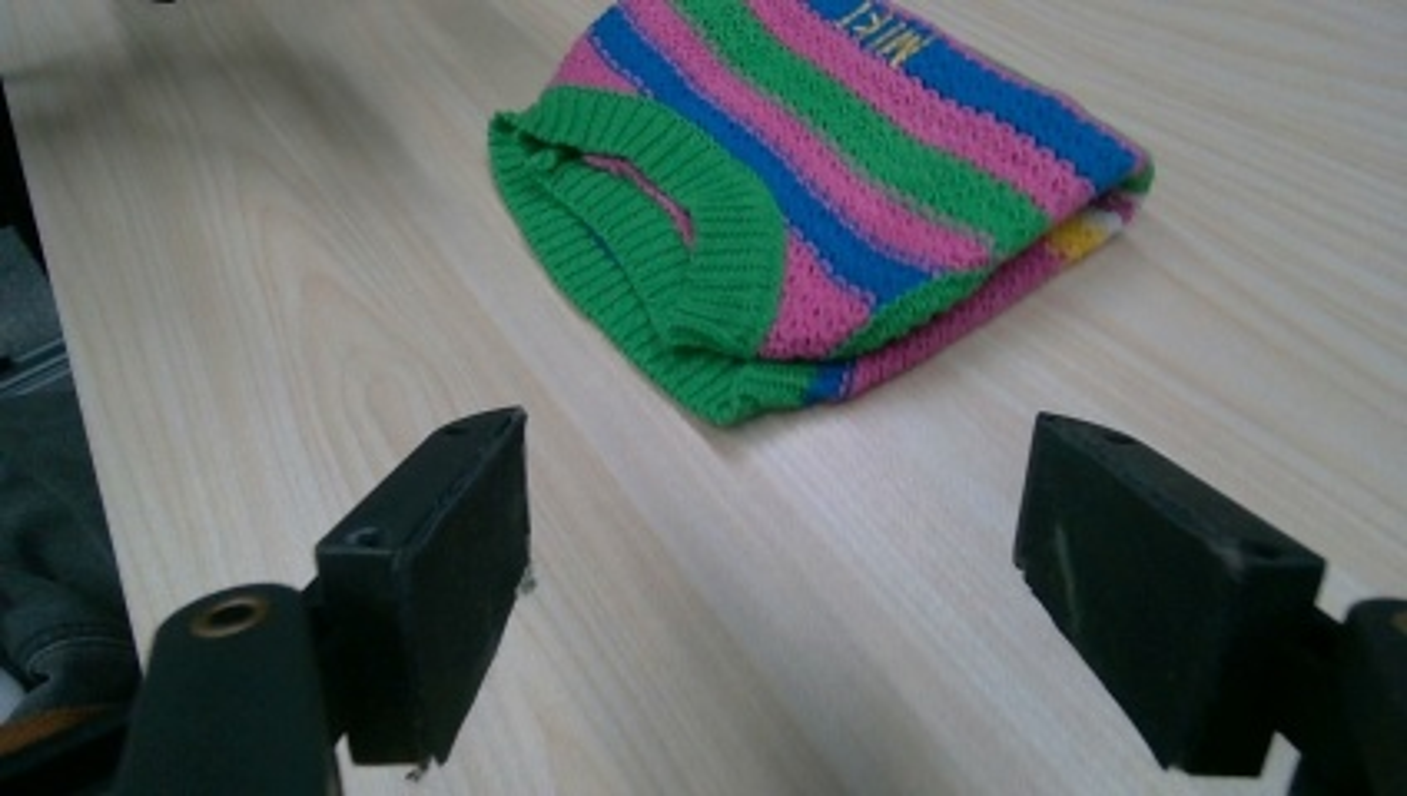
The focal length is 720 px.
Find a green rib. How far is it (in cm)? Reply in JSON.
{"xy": [930, 177], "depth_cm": 18.1}
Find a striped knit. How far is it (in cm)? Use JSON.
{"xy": [798, 190], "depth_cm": 19.2}
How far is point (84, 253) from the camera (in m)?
0.237
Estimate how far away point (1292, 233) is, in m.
0.187
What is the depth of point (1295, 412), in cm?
15.9
